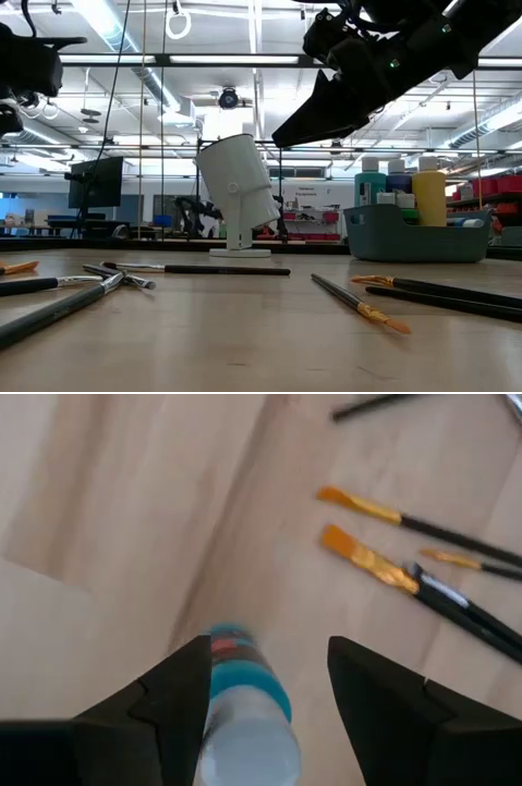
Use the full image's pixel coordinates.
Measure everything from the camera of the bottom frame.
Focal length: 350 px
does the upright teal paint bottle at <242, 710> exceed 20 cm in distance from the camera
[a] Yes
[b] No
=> b
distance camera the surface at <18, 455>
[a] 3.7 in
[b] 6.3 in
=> b
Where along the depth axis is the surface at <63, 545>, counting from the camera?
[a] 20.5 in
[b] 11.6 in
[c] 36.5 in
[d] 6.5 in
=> d
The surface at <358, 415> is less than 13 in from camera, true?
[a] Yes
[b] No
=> a
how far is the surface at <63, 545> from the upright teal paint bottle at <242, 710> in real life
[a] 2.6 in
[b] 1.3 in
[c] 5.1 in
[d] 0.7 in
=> c
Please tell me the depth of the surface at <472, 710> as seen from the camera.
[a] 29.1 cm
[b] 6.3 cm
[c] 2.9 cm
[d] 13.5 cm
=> b
